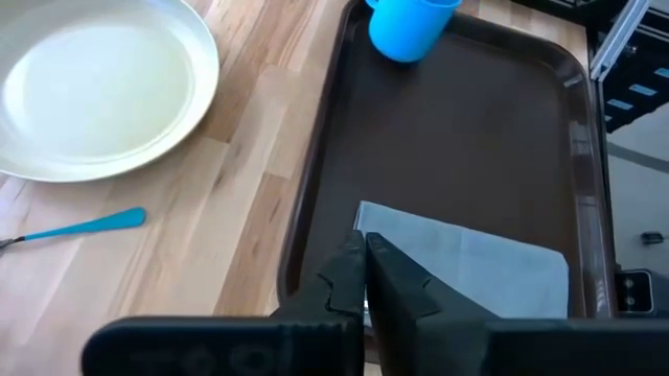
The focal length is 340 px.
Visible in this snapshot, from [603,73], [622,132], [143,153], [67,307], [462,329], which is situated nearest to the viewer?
[462,329]

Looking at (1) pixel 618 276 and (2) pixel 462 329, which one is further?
(1) pixel 618 276

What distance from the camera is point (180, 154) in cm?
35.5

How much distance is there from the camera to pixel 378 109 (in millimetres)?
414

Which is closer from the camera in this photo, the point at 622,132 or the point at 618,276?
the point at 618,276

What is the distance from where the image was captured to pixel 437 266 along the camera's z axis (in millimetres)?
349

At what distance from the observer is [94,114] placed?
352 mm

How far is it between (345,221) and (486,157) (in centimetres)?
20.0

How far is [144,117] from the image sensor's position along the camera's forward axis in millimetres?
361

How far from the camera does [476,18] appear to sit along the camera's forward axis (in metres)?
0.48

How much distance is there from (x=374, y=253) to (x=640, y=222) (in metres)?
1.88

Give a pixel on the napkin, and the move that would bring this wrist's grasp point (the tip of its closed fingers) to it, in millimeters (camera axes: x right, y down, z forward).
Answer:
(471, 265), offset (132, 60, 246)

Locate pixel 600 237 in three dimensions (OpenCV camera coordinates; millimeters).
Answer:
(306, 54, 389)

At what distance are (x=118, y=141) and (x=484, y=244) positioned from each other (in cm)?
40.3

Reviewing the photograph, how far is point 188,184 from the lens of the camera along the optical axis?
1.134 ft

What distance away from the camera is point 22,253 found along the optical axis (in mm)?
300

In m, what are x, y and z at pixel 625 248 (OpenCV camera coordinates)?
(1.193, 0.236, 1.382)

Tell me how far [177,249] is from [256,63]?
0.24 meters
